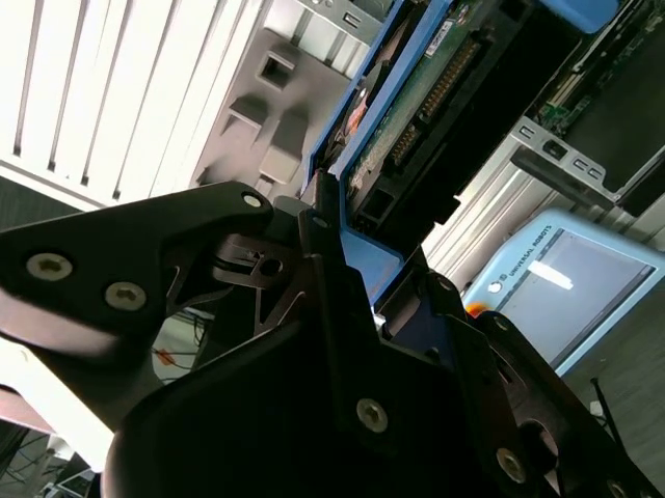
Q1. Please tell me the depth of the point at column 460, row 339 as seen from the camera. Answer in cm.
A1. 9.8

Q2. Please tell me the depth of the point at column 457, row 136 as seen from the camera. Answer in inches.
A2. 4.9

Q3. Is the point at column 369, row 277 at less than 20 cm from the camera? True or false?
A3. True.

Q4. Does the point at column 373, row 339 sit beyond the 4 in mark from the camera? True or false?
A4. False.

